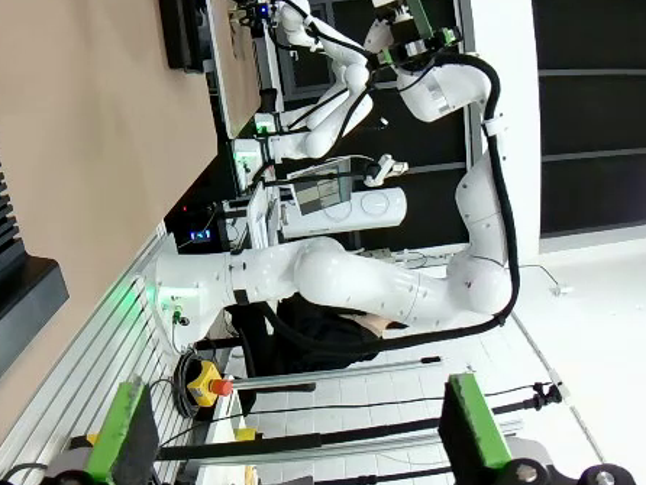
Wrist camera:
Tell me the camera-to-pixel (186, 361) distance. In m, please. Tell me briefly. Roughly 1.09 m from the viewpoint.
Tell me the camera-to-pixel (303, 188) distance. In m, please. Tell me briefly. Roughly 3.08 m from the viewpoint.
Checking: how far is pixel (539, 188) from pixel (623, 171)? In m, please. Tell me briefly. ~1.16 m
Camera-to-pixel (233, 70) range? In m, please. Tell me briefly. Its depth is about 2.19 m.
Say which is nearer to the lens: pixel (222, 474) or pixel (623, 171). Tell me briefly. Pixel (222, 474) is closer.
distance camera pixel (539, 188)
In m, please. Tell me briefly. Maybe 5.03 m.
